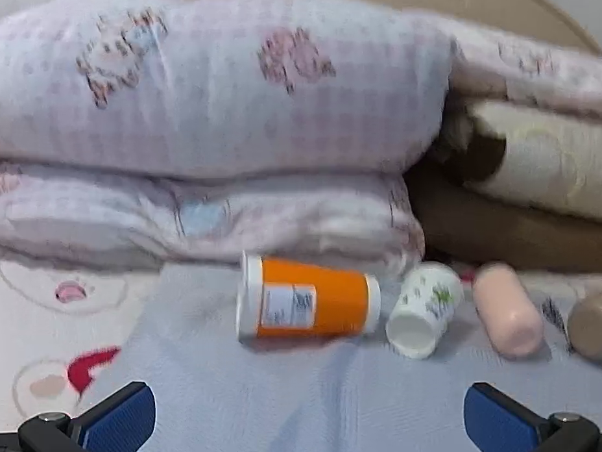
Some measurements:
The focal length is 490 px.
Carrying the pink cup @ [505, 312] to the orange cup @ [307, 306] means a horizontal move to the left in the frame.
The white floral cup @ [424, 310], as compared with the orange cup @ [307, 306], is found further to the right in the image.
